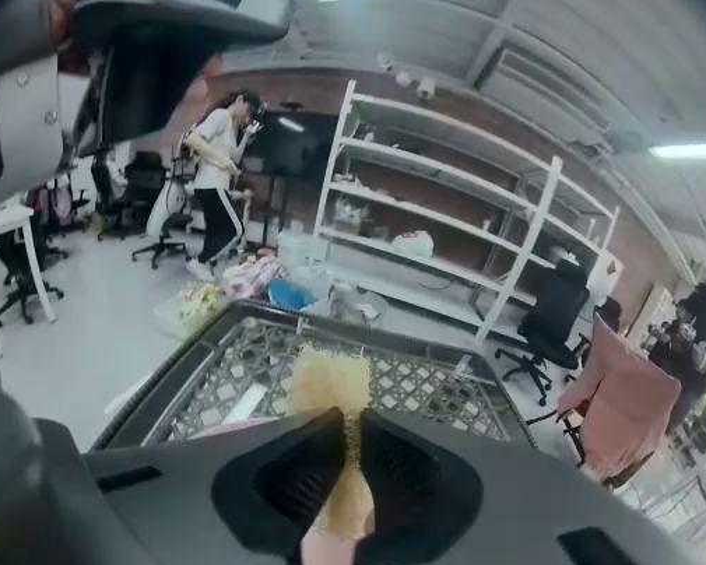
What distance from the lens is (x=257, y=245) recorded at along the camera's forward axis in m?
2.622

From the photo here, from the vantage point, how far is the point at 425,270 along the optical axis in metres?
2.498

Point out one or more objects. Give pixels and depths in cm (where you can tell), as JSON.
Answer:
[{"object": "sponge", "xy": [327, 379]}, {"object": "lattice table", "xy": [235, 355], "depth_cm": 30.3}]

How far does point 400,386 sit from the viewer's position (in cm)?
33.5

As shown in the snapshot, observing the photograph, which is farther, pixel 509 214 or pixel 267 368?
pixel 509 214

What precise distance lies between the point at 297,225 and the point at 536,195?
115.90 inches

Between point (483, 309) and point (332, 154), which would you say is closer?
point (332, 154)

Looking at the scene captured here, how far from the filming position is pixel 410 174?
2.256m

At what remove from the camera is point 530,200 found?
6.594ft

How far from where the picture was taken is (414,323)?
1.972 meters

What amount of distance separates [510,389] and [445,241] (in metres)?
1.743

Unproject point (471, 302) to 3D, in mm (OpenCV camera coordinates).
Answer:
(1527, 239, 2481)

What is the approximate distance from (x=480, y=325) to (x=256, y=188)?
3.035 metres

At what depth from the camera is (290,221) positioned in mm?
2567

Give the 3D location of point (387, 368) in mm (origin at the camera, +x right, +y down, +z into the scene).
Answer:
(66, 161, 370)

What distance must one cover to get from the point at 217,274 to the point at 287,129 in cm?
166.9

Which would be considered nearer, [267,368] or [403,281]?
[267,368]

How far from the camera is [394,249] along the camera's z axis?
187.4cm
